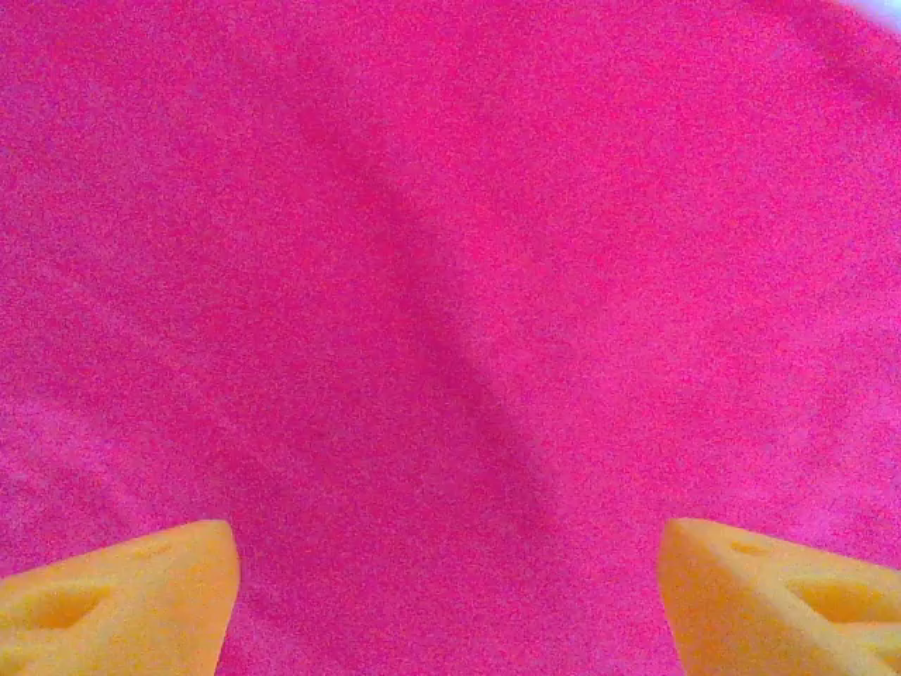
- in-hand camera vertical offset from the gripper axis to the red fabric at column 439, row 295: up: 1.9 cm
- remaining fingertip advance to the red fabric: 6.8 cm
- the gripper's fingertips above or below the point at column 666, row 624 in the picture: above
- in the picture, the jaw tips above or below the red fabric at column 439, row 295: below
